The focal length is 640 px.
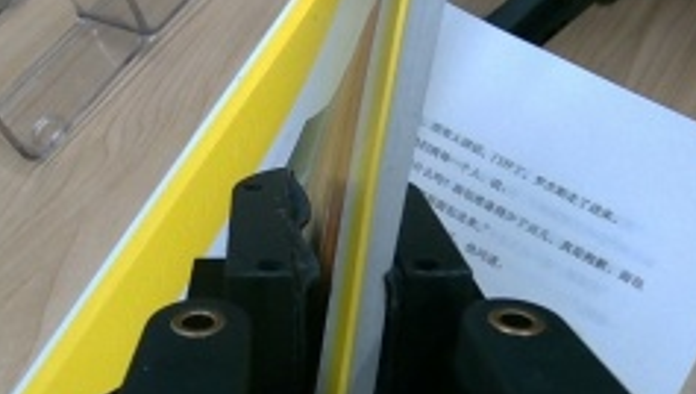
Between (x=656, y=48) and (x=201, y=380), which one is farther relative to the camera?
(x=656, y=48)

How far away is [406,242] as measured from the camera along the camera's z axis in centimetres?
9.0

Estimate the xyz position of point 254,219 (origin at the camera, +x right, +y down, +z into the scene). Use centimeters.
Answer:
(-1.5, 0.3, 9.7)

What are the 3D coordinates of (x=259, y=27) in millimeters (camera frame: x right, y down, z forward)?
(-41, -76, 292)

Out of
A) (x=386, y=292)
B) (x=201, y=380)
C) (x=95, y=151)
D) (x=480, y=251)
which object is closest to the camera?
(x=201, y=380)

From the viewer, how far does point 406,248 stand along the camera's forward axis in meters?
0.089

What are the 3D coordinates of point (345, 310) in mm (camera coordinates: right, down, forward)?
(-1, 15, 84)

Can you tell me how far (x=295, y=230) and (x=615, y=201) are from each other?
4.45 inches

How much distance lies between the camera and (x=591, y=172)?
7.15 inches

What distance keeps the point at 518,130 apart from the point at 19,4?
0.899 feet

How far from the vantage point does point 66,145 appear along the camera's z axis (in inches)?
10.30

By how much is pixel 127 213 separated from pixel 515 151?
5.54 inches

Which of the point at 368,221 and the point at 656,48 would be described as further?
the point at 656,48

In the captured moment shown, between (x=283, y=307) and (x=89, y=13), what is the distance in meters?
0.275

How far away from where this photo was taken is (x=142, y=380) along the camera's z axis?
0.064m

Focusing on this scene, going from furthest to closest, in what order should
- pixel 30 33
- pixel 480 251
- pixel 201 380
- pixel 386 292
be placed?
pixel 30 33
pixel 480 251
pixel 386 292
pixel 201 380

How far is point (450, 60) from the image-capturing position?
195mm

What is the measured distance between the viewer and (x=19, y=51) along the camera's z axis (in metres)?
0.303

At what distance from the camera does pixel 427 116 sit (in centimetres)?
18.9

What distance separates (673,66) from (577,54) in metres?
0.034

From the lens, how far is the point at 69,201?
24.3 centimetres

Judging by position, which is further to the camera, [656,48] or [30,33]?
[30,33]

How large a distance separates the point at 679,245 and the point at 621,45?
111 mm
